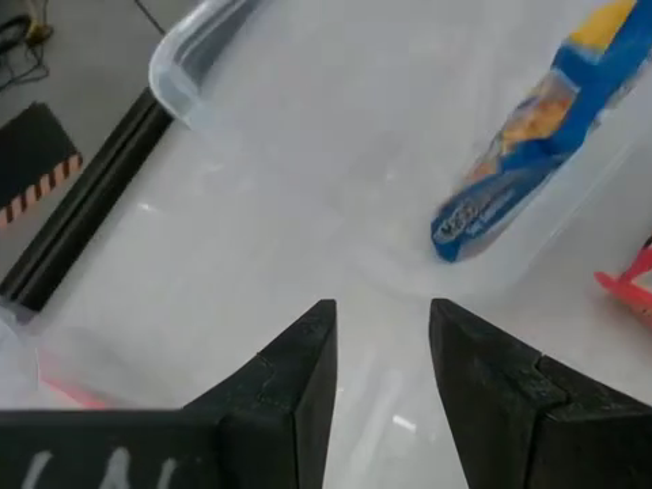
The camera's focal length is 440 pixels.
which of the point at x=61, y=162 and the point at x=334, y=132 does the camera see from farther away -> point at x=61, y=162
Work out how far the point at x=80, y=167 is from the camera's viewpoint. Measure in centimeters. Round it. -> 169
Can you tell me whether the point at x=359, y=436 or the point at x=211, y=99 is closer to the camera? -> point at x=359, y=436
Which would the camera see as farther away: the point at x=68, y=205 or the point at x=230, y=448? -> point at x=68, y=205
Let me check the distance from the point at x=68, y=205 to the point at x=80, y=167. Measure in centimeters. Round it. -> 152
Could you tell me how far apart the point at x=334, y=132 and the point at x=211, y=99 really are, in centimeters? Round it. -> 13
